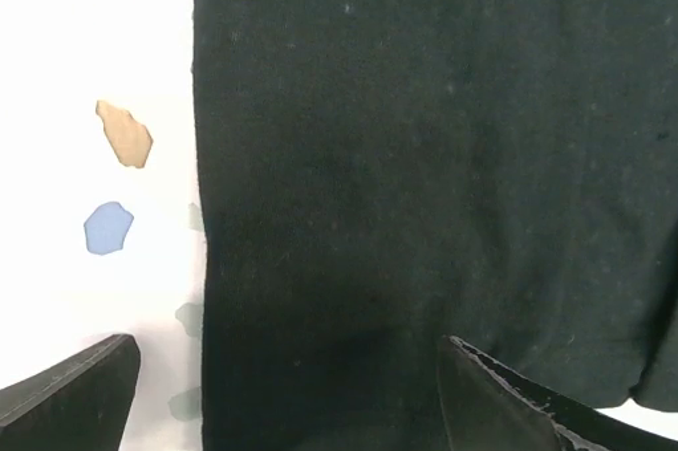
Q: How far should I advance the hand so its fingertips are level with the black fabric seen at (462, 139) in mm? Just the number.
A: 54
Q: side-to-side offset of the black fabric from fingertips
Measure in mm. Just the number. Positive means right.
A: 55
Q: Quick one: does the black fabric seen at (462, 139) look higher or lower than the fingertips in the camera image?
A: higher
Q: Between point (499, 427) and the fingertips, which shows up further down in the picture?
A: point (499, 427)
